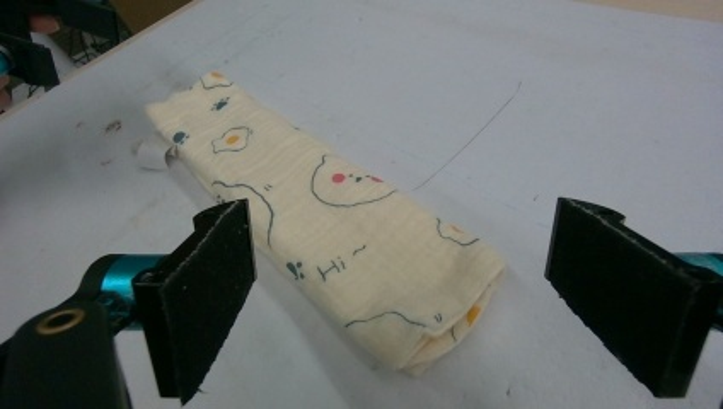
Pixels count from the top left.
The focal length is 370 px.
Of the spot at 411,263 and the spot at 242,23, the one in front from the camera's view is the spot at 411,263.
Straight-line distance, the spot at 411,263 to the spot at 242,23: 395 millimeters.
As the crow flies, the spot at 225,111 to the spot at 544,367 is 263 millimeters.
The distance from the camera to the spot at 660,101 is 216 millimeters.
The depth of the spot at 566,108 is 231 millimeters.
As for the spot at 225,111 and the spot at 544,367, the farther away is the spot at 225,111.
